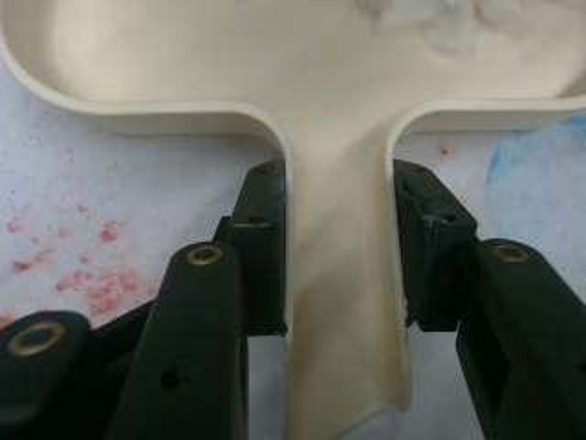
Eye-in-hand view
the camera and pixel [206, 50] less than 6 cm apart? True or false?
False
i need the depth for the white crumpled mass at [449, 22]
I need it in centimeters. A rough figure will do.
~11 cm
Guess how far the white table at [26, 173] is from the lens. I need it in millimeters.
~118 mm
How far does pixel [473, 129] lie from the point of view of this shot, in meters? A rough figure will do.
~0.11 m
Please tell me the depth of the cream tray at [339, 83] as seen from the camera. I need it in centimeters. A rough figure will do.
~11 cm
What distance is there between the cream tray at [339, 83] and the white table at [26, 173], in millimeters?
~93 mm
